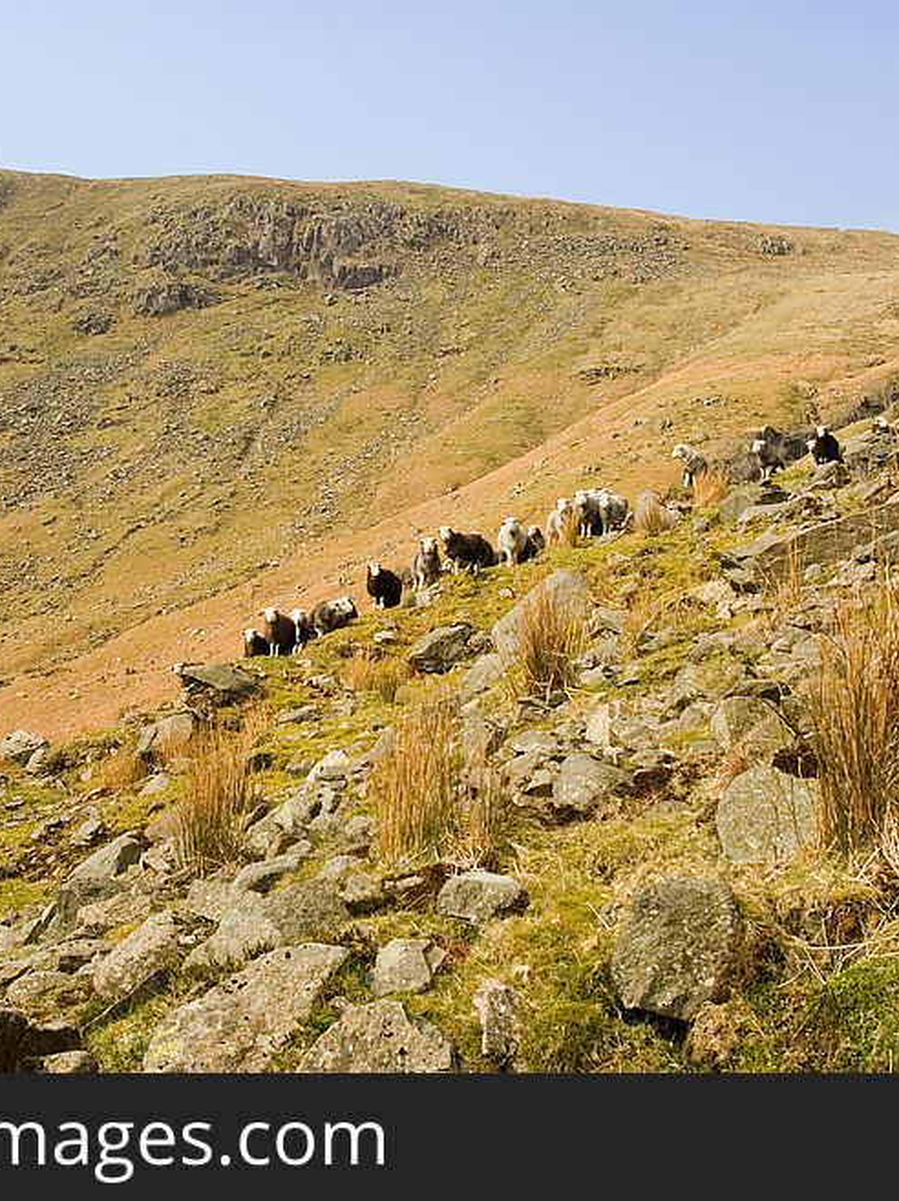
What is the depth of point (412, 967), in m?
3.885
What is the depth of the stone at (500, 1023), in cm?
339.5
